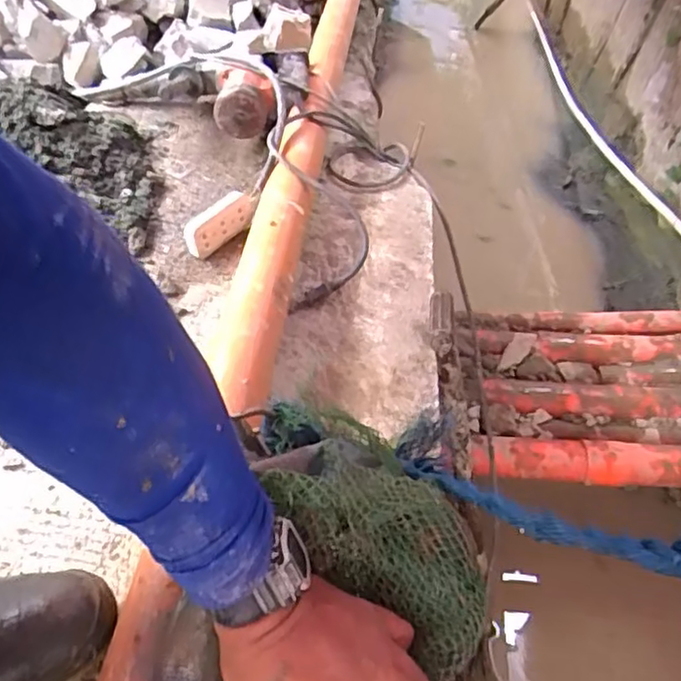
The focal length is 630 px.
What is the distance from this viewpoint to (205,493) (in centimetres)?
34.8

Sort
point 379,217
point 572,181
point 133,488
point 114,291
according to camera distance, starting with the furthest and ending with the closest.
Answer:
point 572,181 → point 379,217 → point 133,488 → point 114,291

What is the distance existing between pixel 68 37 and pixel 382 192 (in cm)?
75.1

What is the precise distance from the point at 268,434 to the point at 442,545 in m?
0.167

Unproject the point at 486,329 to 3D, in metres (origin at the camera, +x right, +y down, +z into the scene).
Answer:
(0.306, -0.024, 1.339)

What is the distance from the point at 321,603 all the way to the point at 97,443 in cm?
19.7

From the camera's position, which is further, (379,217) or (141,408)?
(379,217)

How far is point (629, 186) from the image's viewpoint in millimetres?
1965

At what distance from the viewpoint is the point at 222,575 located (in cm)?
36.4

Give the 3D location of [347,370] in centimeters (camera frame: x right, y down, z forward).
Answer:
(0.9, 3.9, 83.9)

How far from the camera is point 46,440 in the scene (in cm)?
29.5

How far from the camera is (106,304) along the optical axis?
0.277 meters

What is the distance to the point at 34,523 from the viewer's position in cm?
65.5

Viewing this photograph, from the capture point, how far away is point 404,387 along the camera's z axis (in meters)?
0.828

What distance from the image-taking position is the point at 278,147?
1016 mm

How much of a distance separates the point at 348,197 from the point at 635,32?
1856 millimetres

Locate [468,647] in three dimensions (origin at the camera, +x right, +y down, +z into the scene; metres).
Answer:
(0.085, 0.207, 0.434)

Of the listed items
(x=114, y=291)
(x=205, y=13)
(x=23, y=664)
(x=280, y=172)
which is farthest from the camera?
(x=205, y=13)

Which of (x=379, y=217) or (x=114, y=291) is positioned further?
(x=379, y=217)

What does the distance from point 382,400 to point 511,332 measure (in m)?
0.597

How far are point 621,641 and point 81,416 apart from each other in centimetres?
136.9

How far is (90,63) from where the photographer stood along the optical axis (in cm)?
127.4

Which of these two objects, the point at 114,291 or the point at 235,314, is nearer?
the point at 114,291
